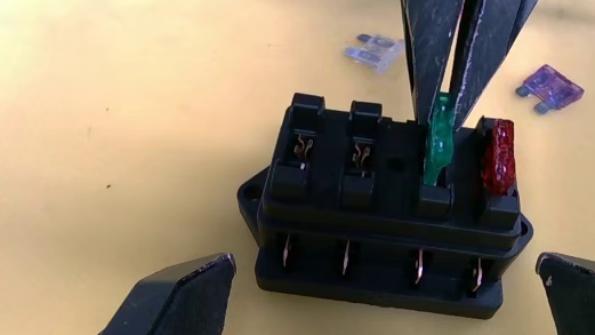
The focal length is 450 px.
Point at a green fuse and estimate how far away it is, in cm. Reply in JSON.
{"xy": [440, 143], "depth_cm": 10.6}
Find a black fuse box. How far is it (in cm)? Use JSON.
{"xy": [346, 222], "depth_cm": 10.7}
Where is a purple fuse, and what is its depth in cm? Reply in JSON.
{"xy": [556, 92], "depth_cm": 17.0}
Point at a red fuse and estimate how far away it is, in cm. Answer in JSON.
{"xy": [498, 168], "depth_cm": 10.5}
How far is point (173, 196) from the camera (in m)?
0.14
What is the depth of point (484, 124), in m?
0.11
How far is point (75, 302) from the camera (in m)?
0.12
